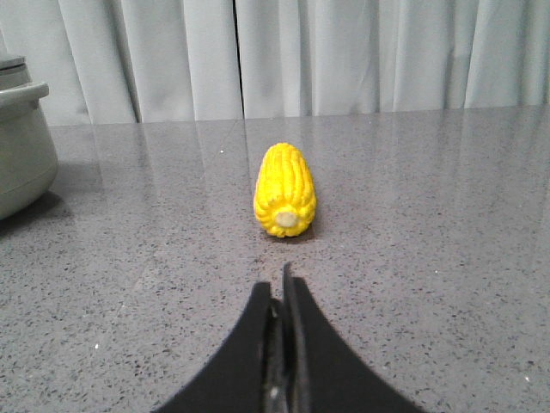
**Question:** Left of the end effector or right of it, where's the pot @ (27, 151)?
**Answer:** Left.

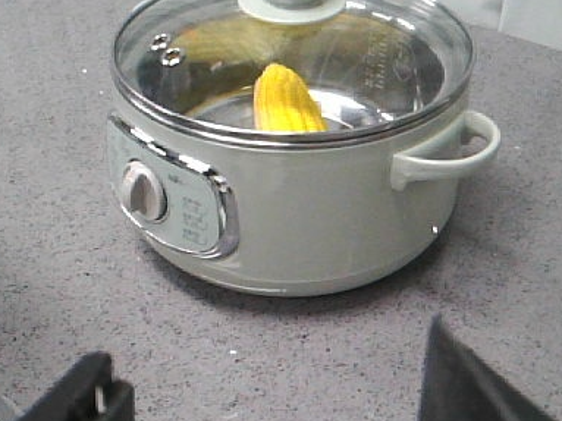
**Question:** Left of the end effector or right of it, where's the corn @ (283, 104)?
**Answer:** Right.

